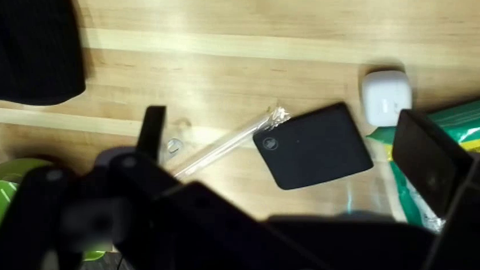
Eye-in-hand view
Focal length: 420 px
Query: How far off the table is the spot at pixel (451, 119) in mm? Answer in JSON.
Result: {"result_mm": 28}
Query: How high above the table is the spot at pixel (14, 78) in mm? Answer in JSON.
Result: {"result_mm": 31}
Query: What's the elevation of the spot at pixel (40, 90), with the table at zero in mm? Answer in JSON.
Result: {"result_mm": 30}
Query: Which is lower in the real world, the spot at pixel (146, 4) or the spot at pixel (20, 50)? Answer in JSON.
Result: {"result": "spot at pixel (146, 4)"}
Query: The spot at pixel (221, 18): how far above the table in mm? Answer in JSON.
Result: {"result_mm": 0}
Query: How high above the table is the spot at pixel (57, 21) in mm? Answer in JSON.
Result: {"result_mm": 17}
